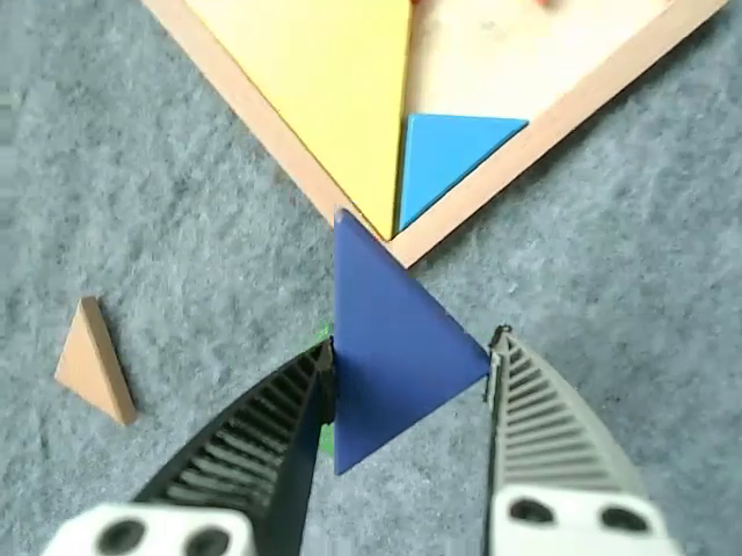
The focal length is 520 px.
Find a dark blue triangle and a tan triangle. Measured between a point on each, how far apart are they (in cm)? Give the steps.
Dark blue triangle: at (388, 314), depth: about 11.7 cm
Tan triangle: at (94, 360), depth: about 18.9 cm
Offset in the image plane: about 10.5 cm
Depth offset = 18.9 - 11.7 = 7.2 cm
Straight-line distance = sqrt(offset in the image plane^2 + depth offset^2) = sqrt(10.5^2 + 7.2^2) = 12.7 cm
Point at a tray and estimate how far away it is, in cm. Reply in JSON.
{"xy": [557, 110], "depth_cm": 14.8}
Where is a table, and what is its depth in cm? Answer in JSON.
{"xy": [140, 174], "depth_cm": 18.0}
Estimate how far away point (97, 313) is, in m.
0.192
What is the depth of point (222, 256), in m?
0.181
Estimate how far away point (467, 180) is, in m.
0.155
